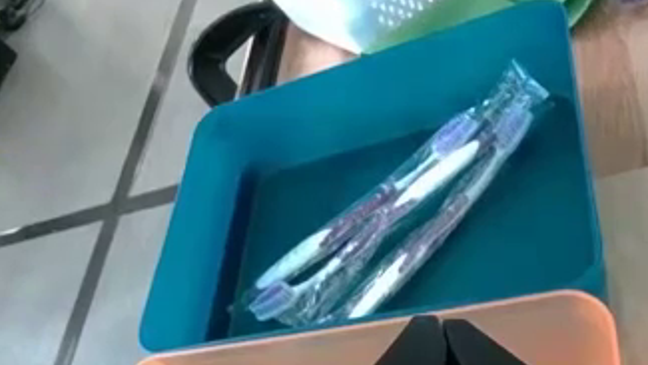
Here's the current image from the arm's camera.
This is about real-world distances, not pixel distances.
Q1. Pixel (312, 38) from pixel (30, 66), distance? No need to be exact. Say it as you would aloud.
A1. Three hundred forty centimetres

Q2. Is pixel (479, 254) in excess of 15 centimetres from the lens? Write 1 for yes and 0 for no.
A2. 1

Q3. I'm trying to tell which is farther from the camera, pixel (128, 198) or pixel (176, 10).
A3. Pixel (176, 10)

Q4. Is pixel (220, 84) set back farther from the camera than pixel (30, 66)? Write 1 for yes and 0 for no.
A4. 0

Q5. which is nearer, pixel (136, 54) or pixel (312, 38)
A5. Pixel (312, 38)

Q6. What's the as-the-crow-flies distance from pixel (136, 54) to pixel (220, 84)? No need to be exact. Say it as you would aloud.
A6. Two hundred fifty-nine centimetres

